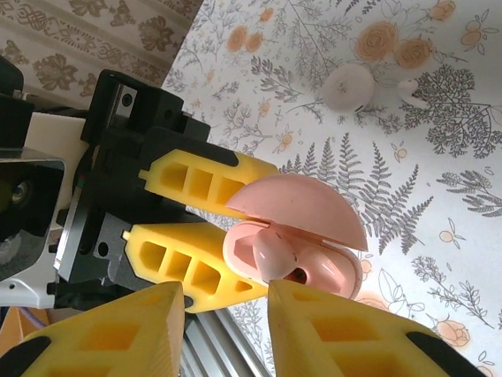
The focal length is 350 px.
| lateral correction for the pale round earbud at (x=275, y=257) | right |
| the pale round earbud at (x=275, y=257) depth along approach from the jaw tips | 19 mm |
